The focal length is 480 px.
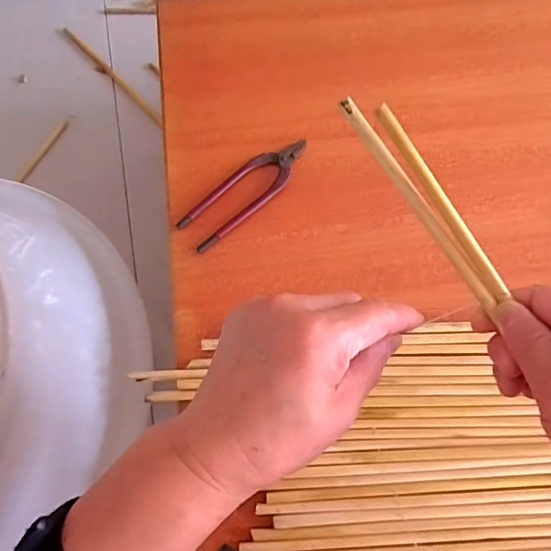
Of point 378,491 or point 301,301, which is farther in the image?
point 378,491

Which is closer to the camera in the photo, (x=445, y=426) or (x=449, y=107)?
(x=445, y=426)

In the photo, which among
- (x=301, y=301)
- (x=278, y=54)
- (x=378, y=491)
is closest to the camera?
(x=301, y=301)

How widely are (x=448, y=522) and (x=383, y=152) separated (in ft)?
1.026

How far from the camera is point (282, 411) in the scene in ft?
0.668

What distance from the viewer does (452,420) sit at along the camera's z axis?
0.418 meters

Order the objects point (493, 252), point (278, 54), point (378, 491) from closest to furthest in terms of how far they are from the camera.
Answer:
point (378, 491) → point (493, 252) → point (278, 54)

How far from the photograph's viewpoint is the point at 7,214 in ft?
1.479

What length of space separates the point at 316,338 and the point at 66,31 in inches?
34.15

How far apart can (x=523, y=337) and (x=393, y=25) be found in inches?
17.25

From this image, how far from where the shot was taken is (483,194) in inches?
19.22

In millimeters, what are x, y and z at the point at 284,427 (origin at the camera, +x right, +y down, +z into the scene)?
(4, 65, 206)

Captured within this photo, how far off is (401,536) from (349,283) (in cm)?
22.1

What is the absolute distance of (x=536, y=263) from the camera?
0.467 meters

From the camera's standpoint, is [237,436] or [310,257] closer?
[237,436]

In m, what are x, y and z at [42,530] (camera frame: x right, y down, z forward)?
(-0.098, 0.107, 0.202)

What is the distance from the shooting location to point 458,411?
0.420 metres

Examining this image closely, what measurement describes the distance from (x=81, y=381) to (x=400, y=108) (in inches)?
16.28

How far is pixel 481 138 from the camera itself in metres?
0.506

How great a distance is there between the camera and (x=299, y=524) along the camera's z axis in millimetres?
396

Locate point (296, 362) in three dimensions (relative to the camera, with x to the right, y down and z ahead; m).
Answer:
(0.009, 0.037, 0.202)

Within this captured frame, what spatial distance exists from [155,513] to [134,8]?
35.74 inches

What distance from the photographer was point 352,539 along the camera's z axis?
0.394 metres
